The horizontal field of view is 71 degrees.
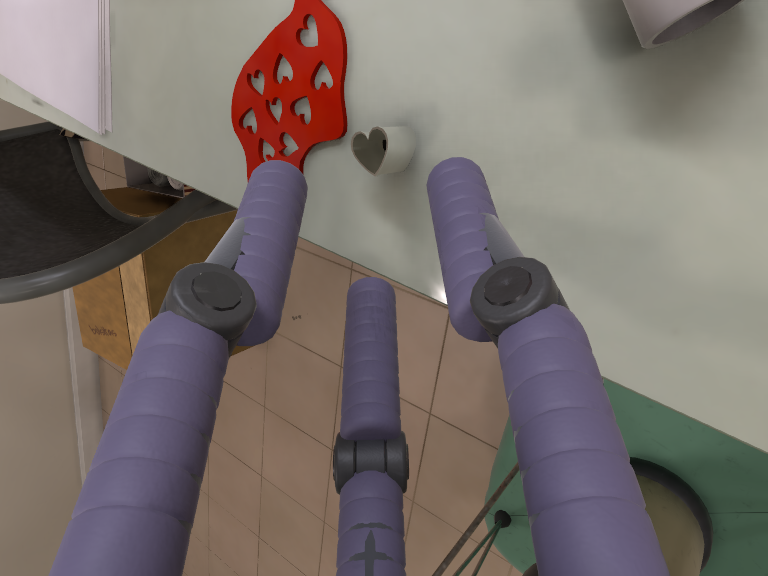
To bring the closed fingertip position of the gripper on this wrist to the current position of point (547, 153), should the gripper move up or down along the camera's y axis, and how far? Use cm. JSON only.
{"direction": "up", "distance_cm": 2.9}

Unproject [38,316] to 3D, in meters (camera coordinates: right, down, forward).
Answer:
(-1.200, 0.099, 1.866)

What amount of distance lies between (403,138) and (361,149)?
0.014 m

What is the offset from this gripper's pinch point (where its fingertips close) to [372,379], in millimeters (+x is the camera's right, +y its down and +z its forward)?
(1, 30, -5)

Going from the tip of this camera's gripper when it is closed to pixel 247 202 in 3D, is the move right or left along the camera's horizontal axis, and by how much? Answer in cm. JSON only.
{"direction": "left", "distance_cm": 2.5}

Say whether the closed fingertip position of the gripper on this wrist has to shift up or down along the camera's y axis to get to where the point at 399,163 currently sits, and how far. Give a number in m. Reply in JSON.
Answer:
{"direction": "up", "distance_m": 0.032}

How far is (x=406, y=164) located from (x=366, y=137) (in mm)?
18

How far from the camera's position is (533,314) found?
3.22 inches

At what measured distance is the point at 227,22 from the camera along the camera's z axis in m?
0.211

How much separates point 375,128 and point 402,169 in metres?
0.020

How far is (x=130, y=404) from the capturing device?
2.78 inches

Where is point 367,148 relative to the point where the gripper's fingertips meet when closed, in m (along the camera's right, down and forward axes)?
(-0.002, -0.037, 0.046)

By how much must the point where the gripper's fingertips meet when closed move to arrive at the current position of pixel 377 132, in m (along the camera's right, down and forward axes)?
(0.002, -0.040, 0.038)

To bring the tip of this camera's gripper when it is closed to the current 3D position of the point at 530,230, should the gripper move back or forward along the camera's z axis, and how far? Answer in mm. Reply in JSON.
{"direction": "forward", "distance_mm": 30}

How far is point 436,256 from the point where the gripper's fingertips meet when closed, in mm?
56

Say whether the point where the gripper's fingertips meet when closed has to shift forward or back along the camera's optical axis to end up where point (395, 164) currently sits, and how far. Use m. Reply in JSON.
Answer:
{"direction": "forward", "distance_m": 0.042}

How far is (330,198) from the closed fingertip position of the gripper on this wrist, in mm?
79

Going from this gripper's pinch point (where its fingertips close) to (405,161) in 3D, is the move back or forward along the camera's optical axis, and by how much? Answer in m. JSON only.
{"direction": "forward", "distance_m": 0.046}

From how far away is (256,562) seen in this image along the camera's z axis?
5.866 ft

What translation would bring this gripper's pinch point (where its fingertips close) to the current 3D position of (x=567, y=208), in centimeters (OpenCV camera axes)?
(5.6, -1.4, 2.2)
